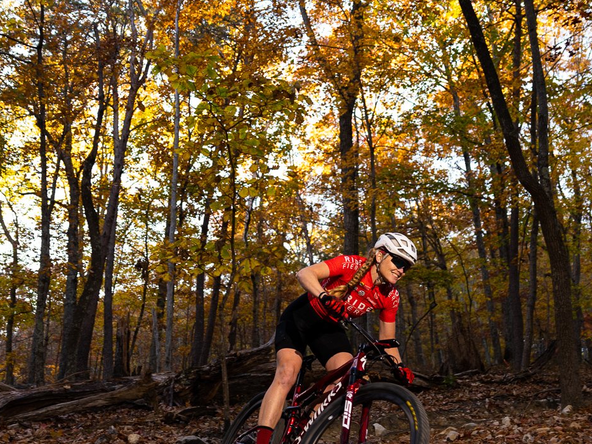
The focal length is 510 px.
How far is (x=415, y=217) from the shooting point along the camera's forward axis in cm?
2718

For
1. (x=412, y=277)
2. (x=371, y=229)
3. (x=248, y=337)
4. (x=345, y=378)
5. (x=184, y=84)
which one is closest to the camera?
(x=345, y=378)

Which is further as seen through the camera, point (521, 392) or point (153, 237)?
point (153, 237)

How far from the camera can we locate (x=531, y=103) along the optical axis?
15.3m

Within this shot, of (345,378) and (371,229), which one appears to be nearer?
(345,378)

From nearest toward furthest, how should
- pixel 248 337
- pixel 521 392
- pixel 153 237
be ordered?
pixel 521 392 → pixel 153 237 → pixel 248 337

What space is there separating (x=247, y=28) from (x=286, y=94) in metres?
10.7

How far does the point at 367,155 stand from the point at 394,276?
41.5ft

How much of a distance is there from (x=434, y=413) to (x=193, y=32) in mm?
16652

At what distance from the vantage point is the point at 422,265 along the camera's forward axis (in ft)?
64.9

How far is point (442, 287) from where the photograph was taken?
61.9 ft

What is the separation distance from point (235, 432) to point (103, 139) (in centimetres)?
1916

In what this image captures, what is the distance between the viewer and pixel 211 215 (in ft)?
68.6

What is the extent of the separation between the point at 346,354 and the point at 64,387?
5.39 m

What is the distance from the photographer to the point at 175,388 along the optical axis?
866 cm

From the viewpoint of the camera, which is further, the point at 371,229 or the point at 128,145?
the point at 128,145

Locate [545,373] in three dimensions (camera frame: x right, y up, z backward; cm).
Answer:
(608, -367, -1197)

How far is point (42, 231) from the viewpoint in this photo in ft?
64.0

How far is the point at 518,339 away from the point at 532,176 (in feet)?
33.2

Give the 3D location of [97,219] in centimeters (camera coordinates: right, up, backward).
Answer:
(-605, 9, -1588)

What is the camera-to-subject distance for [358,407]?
4065 mm

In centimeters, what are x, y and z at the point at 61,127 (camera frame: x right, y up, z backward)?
(-853, 345, -1908)

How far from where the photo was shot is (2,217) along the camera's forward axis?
2542 centimetres
